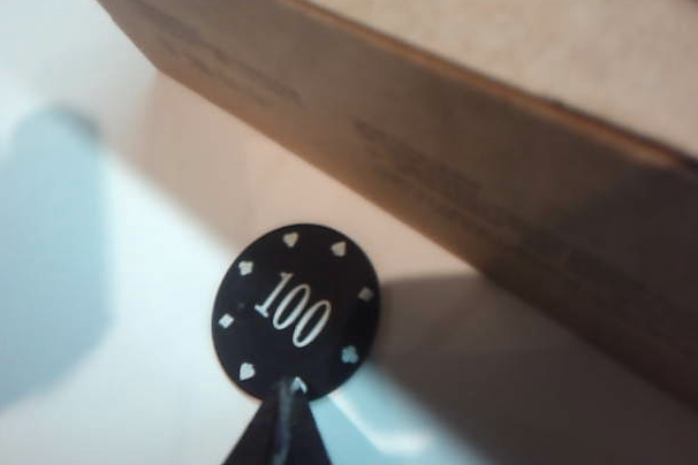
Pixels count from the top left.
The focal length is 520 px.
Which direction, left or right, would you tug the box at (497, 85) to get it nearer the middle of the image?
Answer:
left
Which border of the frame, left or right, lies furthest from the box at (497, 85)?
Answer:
left
